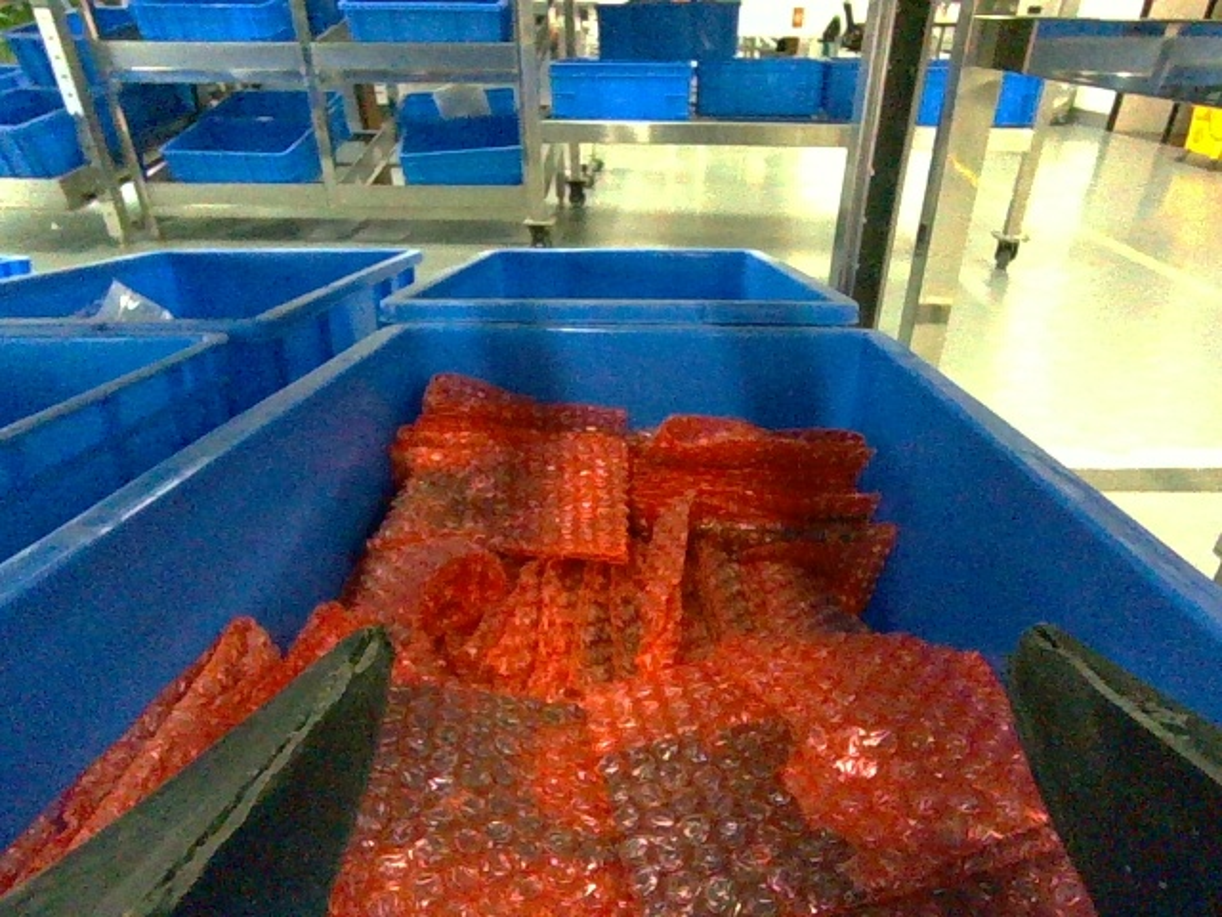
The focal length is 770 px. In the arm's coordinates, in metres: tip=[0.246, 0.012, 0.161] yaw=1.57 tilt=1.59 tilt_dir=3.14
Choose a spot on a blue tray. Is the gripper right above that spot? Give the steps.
Blue tray: pixel (270, 478)
Spot straight below the gripper: below the image
Error right in the image ≈ -0.175 m
Error up in the image ≈ 0.228 m
Image right, in the arm's axes = (cos(yaw), sin(yaw)) = (cos(1.57), sin(1.57)) = (0.001, 1.000)
Image up, in the arm's axes = (-sin(yaw), cos(yaw)) = (-1.000, 0.001)
Move = error right × image right + error up × image up = -0.175 × (0.001, 1.000) + 0.228 × (-1.000, 0.001) = (-0.228, -0.175) m
New position = tip + move = (0.246, 0.012) + (-0.228, -0.175) = (0.018, -0.163) m
Length of the move = √((-0.228)² + (-0.175)²) = 0.287 m
Lined up (within 0.02 m)? 0.287 ≥ 0.02, so no
